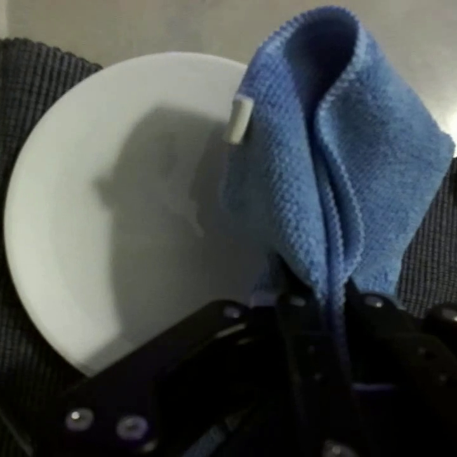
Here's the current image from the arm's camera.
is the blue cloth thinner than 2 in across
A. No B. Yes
A

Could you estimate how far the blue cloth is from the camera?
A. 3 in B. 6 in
B

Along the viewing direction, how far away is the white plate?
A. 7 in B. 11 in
A

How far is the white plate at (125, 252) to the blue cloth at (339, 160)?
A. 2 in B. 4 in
B

